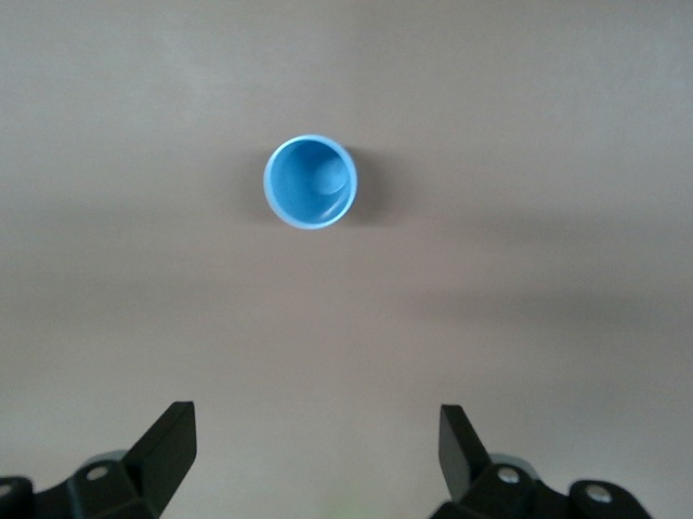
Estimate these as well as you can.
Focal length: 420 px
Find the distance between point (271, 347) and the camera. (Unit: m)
Maybe 0.529m.
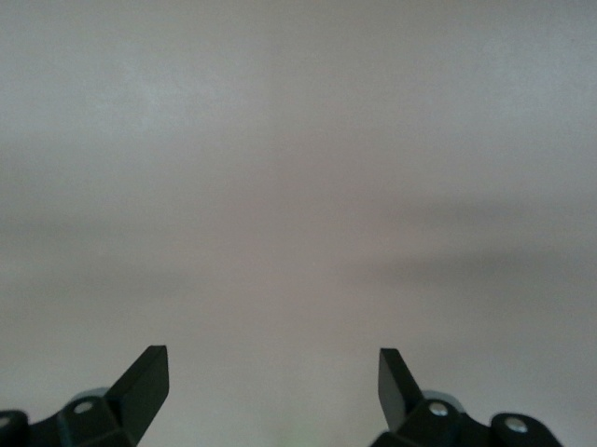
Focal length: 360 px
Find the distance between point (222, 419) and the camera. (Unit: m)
Maybe 0.621m.
